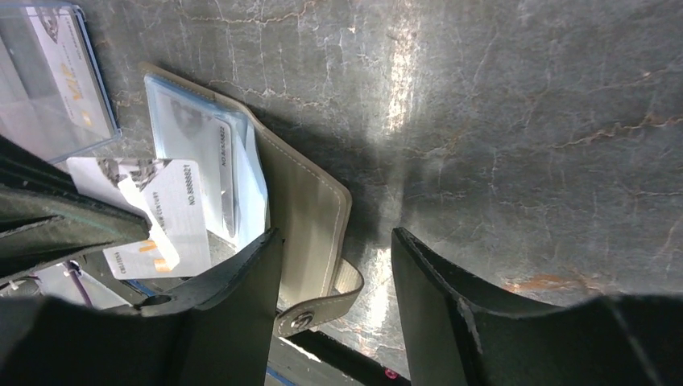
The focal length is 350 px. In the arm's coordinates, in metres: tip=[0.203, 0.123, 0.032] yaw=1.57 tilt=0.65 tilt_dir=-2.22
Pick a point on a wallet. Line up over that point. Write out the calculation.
Wallet: pixel (309, 199)
Where the gripper would land: (364, 207)
Gap right in the image ≈ -0.027 m
Gap up in the image ≈ 0.001 m
Image right, in the arm's axes = (cos(yaw), sin(yaw)) = (cos(1.57), sin(1.57)) = (0.001, 1.000)
Image up, in the arm's axes = (-sin(yaw), cos(yaw)) = (-1.000, 0.001)
Move = gap right × image right + gap up × image up = -0.027 × (0.001, 1.000) + 0.001 × (-1.000, 0.001) = (-0.001, -0.027) m
Target = tip + move = (0.203, 0.123) + (-0.001, -0.027) = (0.202, 0.096) m
Length of the move = √((-0.001)² + (-0.027)²) = 0.027 m
Already lined up (within 0.02 m)? 0.027 ≥ 0.02, so no
